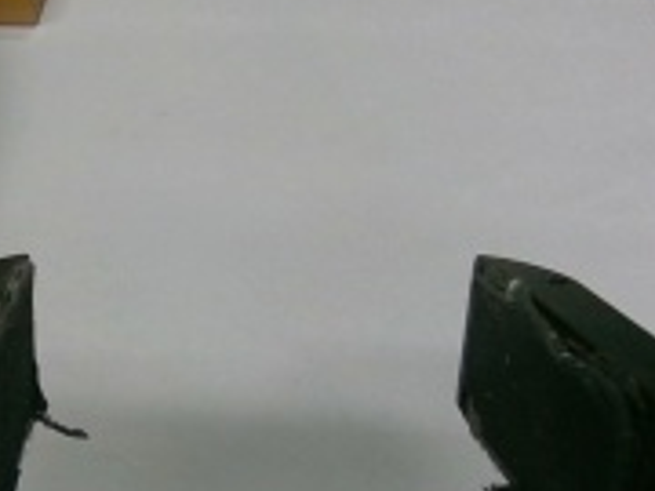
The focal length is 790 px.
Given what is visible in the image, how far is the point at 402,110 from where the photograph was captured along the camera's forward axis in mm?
187

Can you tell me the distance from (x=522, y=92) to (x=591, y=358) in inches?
4.87

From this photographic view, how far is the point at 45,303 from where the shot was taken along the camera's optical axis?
147 mm

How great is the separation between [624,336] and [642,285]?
85mm

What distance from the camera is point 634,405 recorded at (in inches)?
2.91

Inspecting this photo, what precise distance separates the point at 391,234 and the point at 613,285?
42mm

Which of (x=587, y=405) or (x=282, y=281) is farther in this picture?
(x=282, y=281)

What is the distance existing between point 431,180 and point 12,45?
11.0 cm

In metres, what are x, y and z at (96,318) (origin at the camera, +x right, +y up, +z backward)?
(-0.044, -0.014, -0.147)

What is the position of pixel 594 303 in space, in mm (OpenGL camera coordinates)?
(27, -6, -89)

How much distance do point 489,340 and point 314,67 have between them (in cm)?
11.5

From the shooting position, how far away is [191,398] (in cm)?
13.8

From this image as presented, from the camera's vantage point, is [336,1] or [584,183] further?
[336,1]

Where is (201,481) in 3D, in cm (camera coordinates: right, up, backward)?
(-2.1, -3.9, -13.0)

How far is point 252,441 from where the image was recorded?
0.442 ft

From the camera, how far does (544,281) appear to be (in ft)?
0.306

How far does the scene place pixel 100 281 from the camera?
15.2cm

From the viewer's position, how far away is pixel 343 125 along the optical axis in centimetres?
18.3

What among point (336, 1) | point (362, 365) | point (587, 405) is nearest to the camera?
point (587, 405)

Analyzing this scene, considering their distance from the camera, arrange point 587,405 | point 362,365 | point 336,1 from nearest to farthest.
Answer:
1. point 587,405
2. point 362,365
3. point 336,1

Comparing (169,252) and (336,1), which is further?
(336,1)

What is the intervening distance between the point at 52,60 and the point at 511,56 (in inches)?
4.40

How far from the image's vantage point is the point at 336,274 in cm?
15.8
